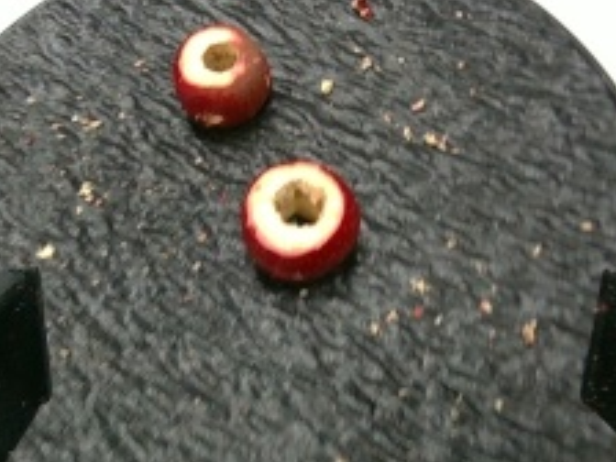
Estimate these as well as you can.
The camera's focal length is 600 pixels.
Q: How much extra distance from the camera does the surface at [449, 204] have compared with the surface at [180, 452] in centimeters? No need to be exact. Return JSON.
A: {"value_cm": 2}
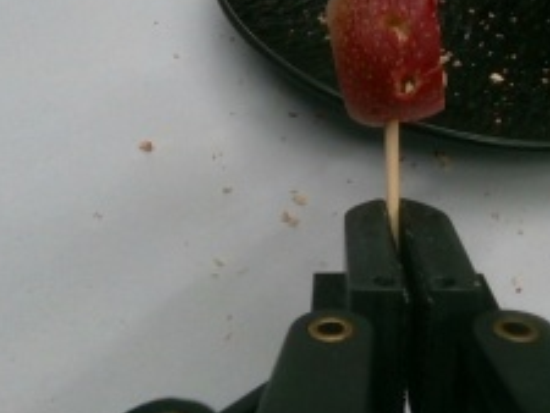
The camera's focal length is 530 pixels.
Q: How much extra distance from the camera does the surface at [316, 37] have compared with the surface at [338, 289] in centimeters? No need to be exact. Return JSON.
A: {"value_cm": 10}
